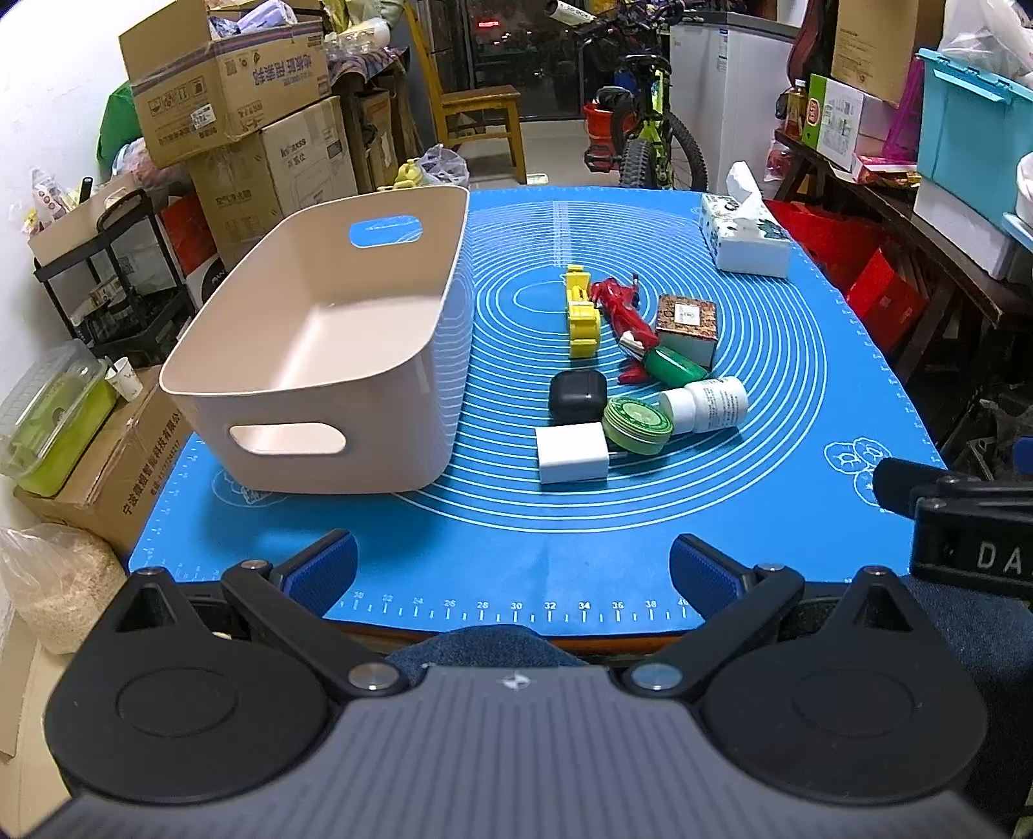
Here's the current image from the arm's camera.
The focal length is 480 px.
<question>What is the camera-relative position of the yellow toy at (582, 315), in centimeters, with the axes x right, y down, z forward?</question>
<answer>(5.0, -8.5, 38.2)</answer>
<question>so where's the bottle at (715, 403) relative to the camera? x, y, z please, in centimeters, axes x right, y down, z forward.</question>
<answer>(13.6, -1.2, 31.7)</answer>
